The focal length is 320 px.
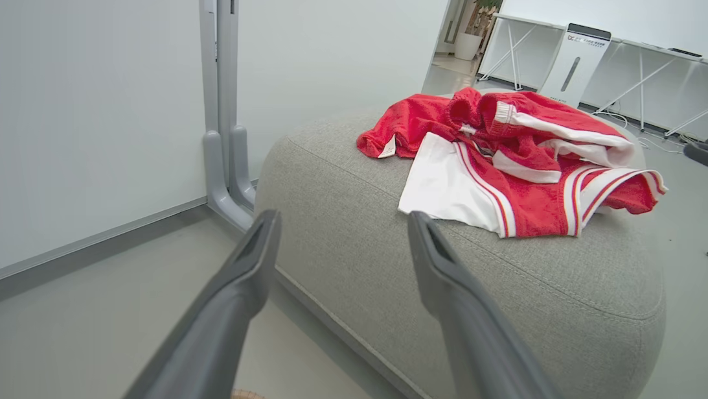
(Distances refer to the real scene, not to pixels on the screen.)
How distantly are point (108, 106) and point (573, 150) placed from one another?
663 mm

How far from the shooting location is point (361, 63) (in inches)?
38.40

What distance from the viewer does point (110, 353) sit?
0.46 m

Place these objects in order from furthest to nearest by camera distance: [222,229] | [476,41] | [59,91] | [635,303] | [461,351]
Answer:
[476,41], [222,229], [59,91], [635,303], [461,351]

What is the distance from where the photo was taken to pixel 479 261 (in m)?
0.34

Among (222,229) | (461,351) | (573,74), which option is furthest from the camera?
(573,74)

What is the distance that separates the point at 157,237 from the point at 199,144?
23.5cm

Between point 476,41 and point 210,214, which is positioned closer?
point 210,214

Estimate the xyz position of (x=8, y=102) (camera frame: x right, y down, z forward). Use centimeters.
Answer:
(-47.0, -13.3, 38.6)

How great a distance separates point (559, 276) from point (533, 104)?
0.20m

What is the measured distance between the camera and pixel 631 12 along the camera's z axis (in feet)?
9.10

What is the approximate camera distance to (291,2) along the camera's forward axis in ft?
2.25

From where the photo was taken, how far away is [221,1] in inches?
22.36

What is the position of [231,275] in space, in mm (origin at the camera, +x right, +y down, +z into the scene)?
(-29, 18, 75)

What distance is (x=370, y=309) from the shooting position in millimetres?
416

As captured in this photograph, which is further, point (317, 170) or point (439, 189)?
point (317, 170)

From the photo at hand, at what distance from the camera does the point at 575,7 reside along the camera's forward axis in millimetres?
3027

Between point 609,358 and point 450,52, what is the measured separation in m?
4.93

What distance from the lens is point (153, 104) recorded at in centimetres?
54.7

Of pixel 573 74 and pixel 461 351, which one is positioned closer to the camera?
pixel 461 351

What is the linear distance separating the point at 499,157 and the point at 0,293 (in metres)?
0.83

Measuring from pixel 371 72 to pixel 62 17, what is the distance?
80.1 centimetres

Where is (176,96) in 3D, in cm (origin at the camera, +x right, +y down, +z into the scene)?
(-33.1, -19.2, 57.5)
